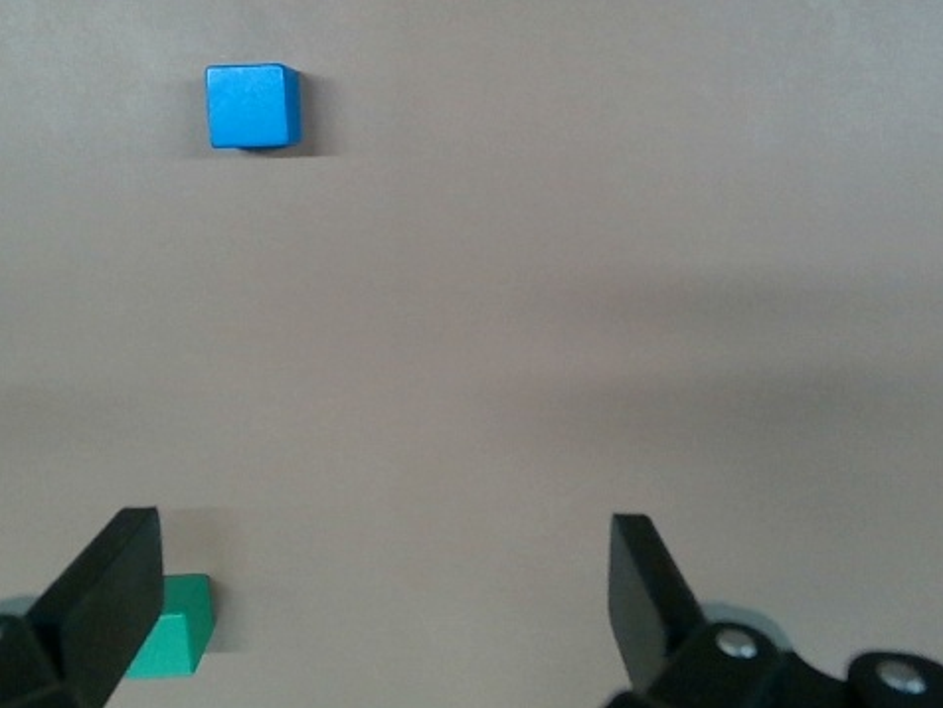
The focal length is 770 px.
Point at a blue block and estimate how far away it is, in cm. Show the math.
Location: (252, 97)
Opposite edges: (209, 108), (299, 104)
Span in the image = √((299 − 209)² + (108 − 104)²) = 90 px
Physical span ≈ 5.4 cm
Distance from the camera = focal length × physical span / span in the image = 770 × 5.4 / 90 = 46.2 cm
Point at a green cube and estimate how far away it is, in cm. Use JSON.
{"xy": [176, 641], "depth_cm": 51.9}
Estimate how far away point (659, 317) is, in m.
0.542
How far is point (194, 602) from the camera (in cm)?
54.2
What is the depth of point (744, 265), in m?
0.537
